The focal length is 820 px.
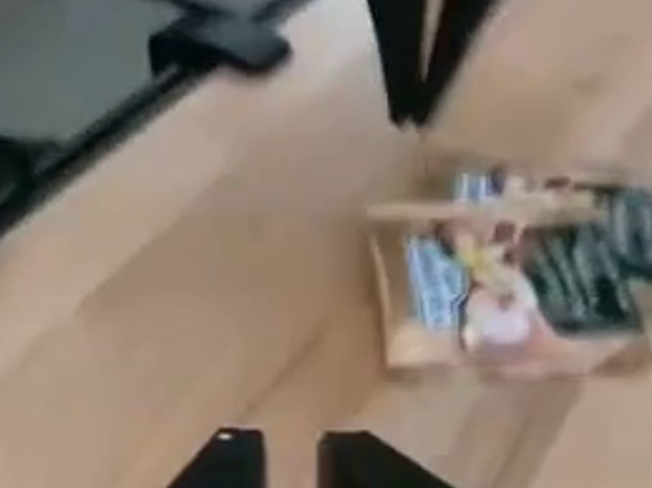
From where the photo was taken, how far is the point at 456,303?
258 millimetres

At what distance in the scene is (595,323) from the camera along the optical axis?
0.25m

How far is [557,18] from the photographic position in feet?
1.29

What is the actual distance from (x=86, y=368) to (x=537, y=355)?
129mm

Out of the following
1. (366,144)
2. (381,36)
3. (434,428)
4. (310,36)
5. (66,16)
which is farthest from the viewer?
(66,16)

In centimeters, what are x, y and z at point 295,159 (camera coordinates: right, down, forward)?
(-1.2, -3.1, 30.9)

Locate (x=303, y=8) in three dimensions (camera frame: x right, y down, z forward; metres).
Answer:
(-0.012, -0.109, 0.395)

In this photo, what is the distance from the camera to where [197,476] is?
8.5 cm

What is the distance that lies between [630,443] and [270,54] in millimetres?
212

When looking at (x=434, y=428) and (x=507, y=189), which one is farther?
(x=507, y=189)

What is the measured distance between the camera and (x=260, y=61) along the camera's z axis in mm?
350

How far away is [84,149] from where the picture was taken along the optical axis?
1.016 ft

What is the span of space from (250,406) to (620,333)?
0.363ft

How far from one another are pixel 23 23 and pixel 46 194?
1.95m

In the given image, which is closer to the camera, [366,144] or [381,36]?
[381,36]

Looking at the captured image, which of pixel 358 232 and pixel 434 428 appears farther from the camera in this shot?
pixel 358 232

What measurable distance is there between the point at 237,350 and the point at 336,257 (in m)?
0.05

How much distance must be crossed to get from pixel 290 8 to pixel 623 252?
0.20m

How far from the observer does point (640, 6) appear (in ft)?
1.33

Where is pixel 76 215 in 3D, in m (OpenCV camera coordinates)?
(-0.087, -0.010, 0.282)

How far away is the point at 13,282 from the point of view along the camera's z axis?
0.26 metres

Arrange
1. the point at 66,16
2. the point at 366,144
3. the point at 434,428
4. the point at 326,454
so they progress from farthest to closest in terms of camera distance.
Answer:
1. the point at 66,16
2. the point at 366,144
3. the point at 434,428
4. the point at 326,454

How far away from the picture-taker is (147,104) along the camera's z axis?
334 mm
